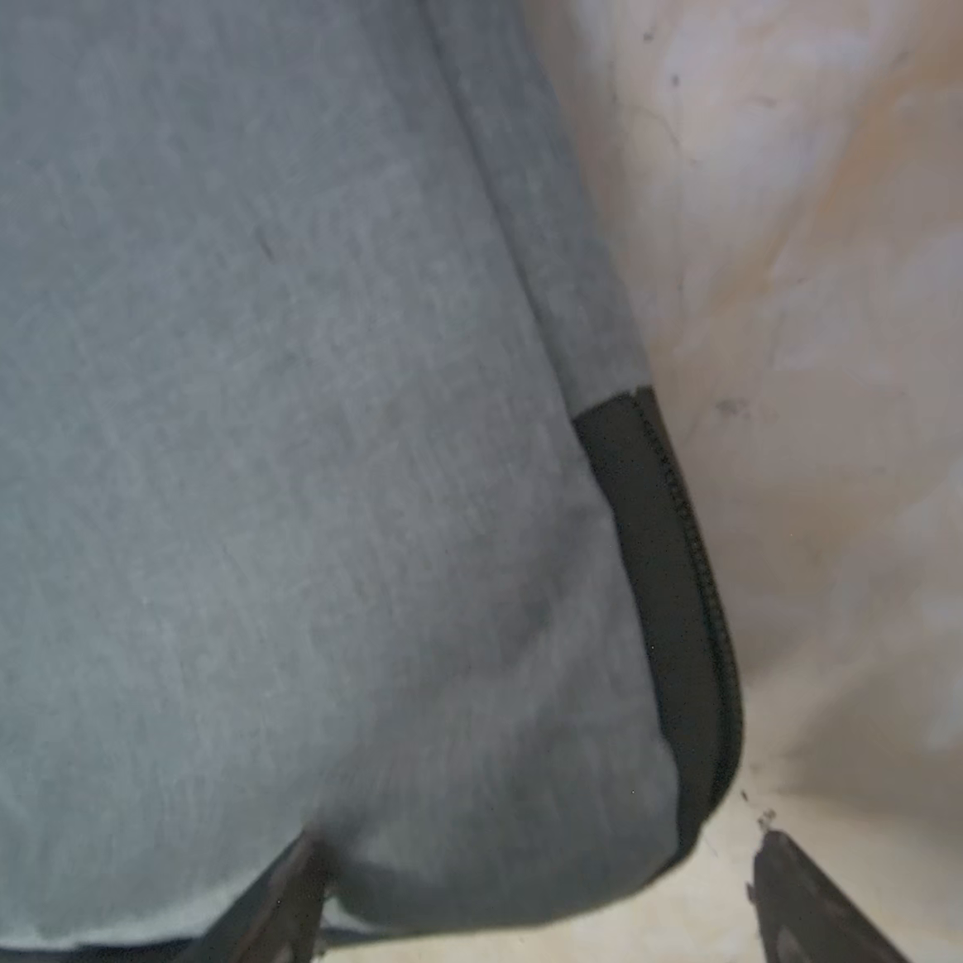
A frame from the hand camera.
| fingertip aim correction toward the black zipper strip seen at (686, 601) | right: 2.5 centimeters and up: 3.1 centimeters |
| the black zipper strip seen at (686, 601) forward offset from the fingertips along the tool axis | 2.0 centimeters |
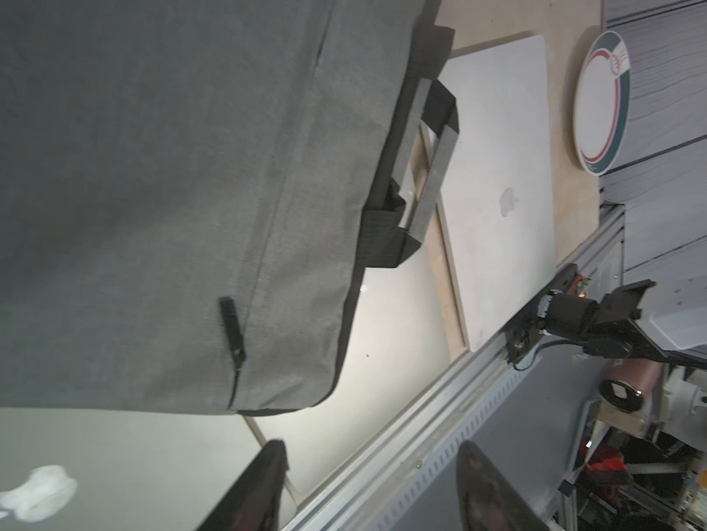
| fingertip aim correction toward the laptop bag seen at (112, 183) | left: 11.2 centimeters and up: 6.2 centimeters |
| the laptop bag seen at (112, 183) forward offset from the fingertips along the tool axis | 7.6 centimeters |
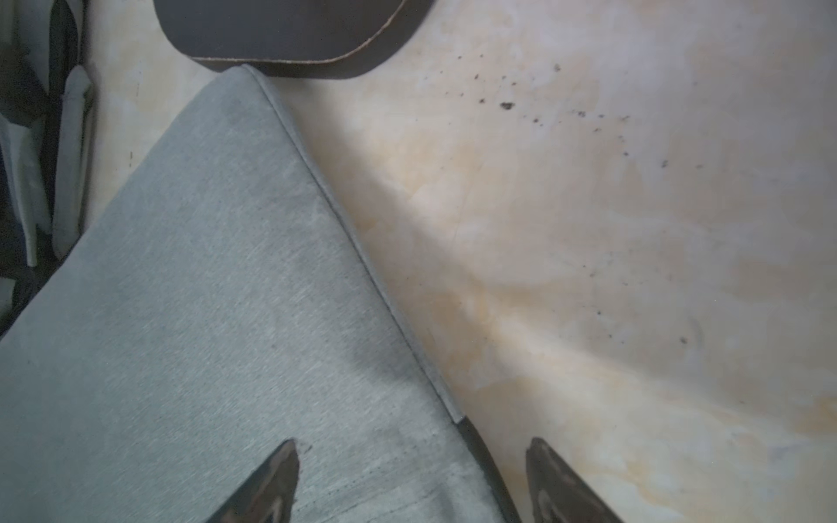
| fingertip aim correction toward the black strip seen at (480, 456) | right: 2.5 centimeters and down: 2.2 centimeters |
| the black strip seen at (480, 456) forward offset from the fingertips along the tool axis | 0.9 centimeters |
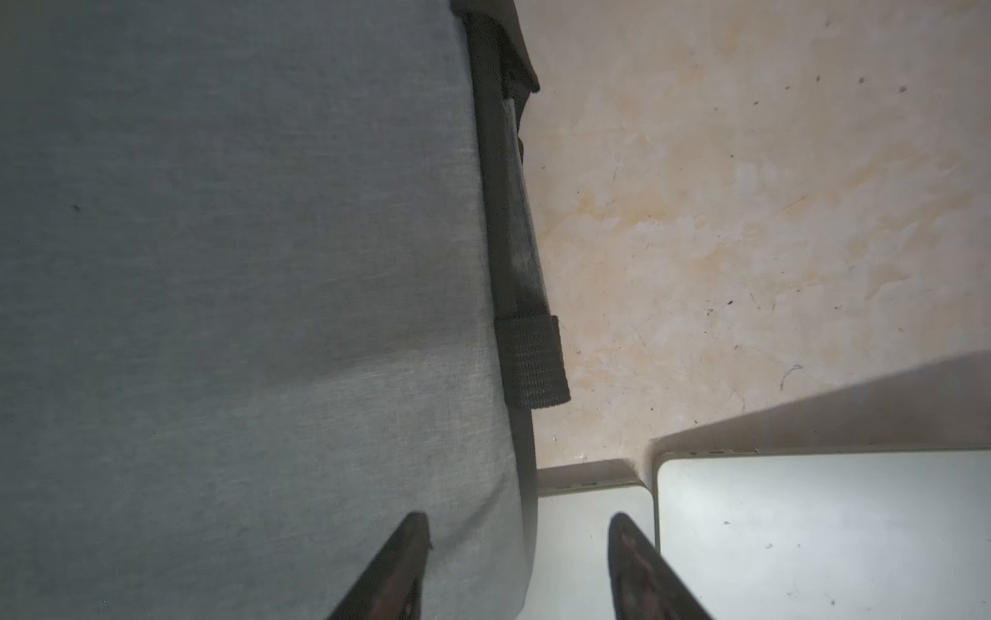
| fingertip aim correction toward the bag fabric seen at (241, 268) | left: 8.3 centimeters and up: 5.2 centimeters |
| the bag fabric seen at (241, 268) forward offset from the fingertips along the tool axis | 4.3 centimeters |
